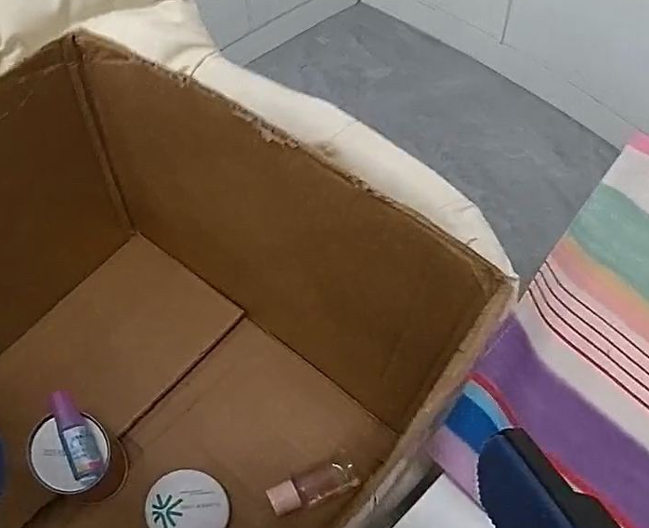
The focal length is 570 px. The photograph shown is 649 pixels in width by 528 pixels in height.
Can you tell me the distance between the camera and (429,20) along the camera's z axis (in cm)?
131.4

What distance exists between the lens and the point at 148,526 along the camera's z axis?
1.155 feet

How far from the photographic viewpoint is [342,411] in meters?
0.41

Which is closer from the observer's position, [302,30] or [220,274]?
[220,274]

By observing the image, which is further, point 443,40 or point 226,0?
point 443,40

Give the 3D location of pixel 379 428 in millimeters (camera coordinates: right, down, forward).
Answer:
(42, 118, 404)

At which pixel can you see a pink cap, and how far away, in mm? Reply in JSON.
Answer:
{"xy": [285, 496], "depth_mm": 360}

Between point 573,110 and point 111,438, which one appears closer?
point 111,438

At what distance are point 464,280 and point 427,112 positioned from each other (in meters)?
1.01

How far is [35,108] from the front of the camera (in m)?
0.33

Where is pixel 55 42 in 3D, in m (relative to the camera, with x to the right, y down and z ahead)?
(-0.162, -0.139, 0.306)

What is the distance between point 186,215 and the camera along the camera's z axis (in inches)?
15.52

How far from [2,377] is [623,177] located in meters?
0.58

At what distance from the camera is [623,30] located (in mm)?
952

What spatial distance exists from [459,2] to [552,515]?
132.9 centimetres

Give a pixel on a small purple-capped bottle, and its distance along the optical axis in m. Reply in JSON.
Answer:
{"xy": [75, 439], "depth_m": 0.305}

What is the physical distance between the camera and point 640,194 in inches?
18.73

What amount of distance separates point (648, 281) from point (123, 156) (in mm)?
430

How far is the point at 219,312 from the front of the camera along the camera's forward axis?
1.457ft
